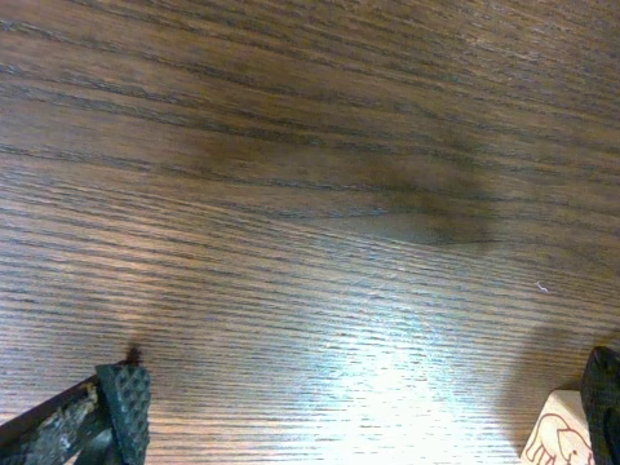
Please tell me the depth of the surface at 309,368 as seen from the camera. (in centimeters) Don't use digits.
eleven centimetres
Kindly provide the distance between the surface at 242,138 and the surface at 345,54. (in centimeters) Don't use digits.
three centimetres
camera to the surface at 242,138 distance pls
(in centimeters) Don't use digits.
nine centimetres
